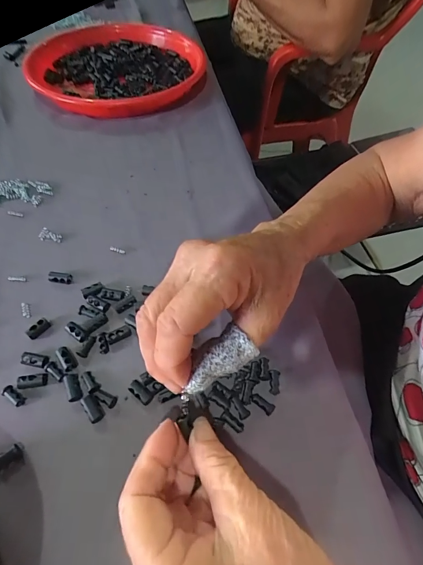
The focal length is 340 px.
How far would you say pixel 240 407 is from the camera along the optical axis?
24.0 centimetres

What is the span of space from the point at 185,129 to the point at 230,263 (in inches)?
12.42

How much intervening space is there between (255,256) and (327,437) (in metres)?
0.137

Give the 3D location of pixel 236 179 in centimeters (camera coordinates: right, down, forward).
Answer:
(2.8, -11.7, 38.6)

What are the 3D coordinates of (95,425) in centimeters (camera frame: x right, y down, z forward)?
(-8.0, 9.8, 23.3)

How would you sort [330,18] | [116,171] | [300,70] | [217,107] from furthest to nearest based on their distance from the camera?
[300,70], [330,18], [217,107], [116,171]

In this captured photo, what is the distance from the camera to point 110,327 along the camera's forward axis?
27.6cm

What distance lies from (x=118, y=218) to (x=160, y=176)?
77 mm

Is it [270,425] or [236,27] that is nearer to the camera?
[270,425]

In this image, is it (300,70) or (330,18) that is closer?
(330,18)

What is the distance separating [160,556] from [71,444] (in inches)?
4.58

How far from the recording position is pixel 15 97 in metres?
0.447

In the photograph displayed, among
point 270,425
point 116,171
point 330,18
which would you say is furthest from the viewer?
point 330,18

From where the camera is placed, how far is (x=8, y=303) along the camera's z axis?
0.286 m

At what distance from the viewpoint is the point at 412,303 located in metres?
0.352

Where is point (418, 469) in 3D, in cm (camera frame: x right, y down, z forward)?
(17.4, 15.7, 28.5)

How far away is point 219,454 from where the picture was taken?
17.3cm

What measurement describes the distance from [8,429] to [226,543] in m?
0.168

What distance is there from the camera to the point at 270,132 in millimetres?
757

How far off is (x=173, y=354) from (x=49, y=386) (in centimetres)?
13.0

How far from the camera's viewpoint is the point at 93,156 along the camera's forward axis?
0.393m

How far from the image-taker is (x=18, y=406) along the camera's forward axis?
238 mm

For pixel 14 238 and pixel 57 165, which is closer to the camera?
pixel 14 238
